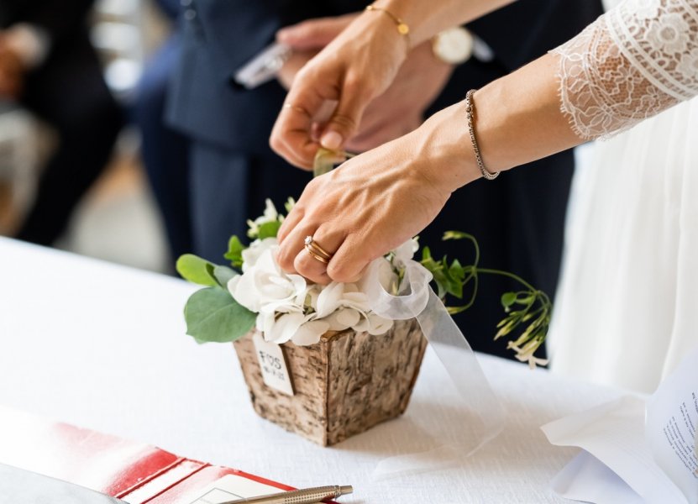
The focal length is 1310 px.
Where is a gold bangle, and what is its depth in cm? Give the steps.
Pixel: (395, 19)
Opposite edges: (367, 5), (409, 33)
Size in the image = √((409 − 367)² + (33 − 5)²) = 50 px
Real size ≈ 4.1 cm
Depth = focal length × real size ÷ size in the image = 1310 × 4.1 ÷ 50 = 107.4 cm
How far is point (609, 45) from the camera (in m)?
0.81
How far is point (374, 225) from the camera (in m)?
0.85
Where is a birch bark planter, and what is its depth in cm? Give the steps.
Pixel: (339, 382)
Opposite edges: (252, 399), (420, 364)
Size in the image = √((420 − 252)² + (399 − 364)²) = 172 px
Real size ≈ 11.8 cm
Depth = focal length × real size ÷ size in the image = 1310 × 11.8 ÷ 172 = 89.9 cm
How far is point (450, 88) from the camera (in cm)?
132.6
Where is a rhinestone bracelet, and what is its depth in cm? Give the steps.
Pixel: (473, 137)
Opposite edges: (467, 92), (488, 180)
Size in the image = √((488 − 467)² + (180 − 92)²) = 90 px
Real size ≈ 5.9 cm
Depth = focal length × real size ÷ size in the image = 1310 × 5.9 ÷ 90 = 85.9 cm
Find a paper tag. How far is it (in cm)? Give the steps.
Pixel: (273, 364)
Opposite edges: (255, 332), (288, 395)
Size in the image = √((288 − 255)² + (395 − 332)²) = 71 px
Real size ≈ 4.8 cm
Depth = focal length × real size ÷ size in the image = 1310 × 4.8 ÷ 71 = 88.6 cm
